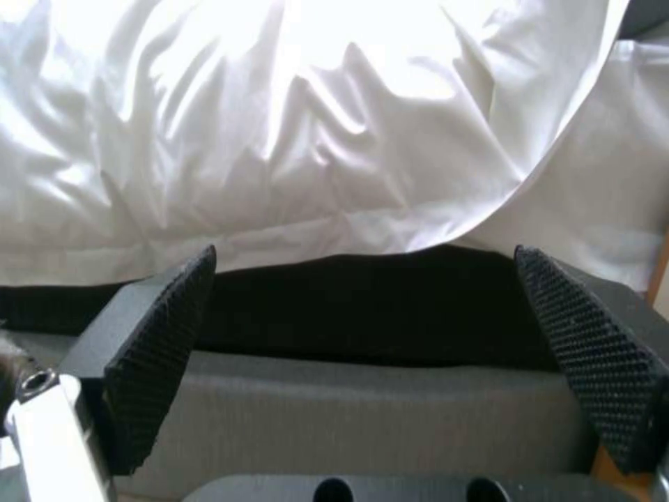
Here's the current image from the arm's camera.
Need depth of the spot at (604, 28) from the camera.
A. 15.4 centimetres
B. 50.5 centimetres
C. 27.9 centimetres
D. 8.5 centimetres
C
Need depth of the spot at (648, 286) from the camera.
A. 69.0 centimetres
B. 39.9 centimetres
B
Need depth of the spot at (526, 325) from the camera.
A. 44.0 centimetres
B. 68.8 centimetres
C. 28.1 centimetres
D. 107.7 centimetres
A
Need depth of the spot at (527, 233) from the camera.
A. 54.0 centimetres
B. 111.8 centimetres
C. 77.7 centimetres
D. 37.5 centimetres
D
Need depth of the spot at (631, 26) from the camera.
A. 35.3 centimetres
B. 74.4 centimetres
A
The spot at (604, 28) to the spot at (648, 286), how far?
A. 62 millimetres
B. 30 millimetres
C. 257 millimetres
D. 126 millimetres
C
